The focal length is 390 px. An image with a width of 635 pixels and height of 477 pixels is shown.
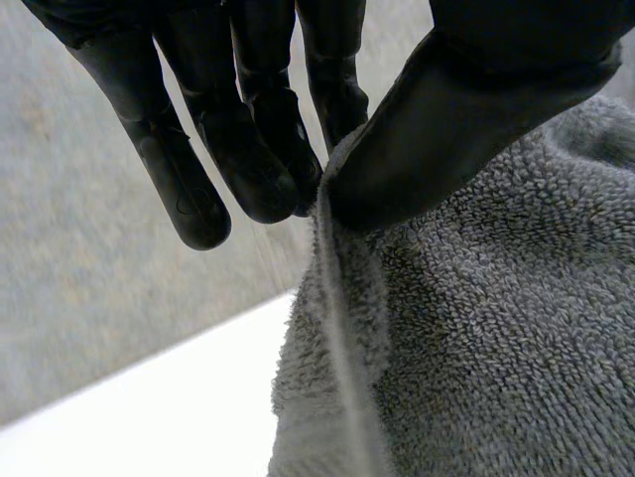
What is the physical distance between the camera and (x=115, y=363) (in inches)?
24.89

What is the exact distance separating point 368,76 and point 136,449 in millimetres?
702

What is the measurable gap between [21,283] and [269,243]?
38.2cm

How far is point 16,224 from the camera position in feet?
1.84

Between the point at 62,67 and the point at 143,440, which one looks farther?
the point at 62,67

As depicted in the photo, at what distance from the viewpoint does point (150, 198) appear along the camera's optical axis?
0.62 metres

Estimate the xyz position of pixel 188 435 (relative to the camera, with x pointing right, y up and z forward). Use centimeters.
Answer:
(-14.2, -21.1, 42.0)

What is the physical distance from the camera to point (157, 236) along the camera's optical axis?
63.6 centimetres

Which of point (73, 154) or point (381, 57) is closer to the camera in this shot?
point (73, 154)

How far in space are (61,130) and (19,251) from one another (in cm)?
18.8

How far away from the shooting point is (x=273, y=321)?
632 millimetres

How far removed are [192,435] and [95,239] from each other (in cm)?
35.2

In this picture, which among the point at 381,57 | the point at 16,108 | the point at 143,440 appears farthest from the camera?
the point at 381,57

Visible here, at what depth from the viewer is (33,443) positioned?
0.51m

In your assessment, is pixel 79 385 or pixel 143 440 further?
pixel 79 385

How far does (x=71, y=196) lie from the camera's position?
0.58m

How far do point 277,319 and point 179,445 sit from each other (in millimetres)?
256

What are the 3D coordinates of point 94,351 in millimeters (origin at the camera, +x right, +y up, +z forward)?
(-358, -175, 619)

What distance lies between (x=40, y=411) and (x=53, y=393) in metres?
0.03

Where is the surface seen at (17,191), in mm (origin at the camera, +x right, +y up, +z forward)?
(-435, 73, 557)

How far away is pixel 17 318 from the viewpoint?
1.885 feet

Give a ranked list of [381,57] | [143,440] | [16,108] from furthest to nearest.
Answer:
[381,57]
[16,108]
[143,440]

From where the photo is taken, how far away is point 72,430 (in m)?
0.51
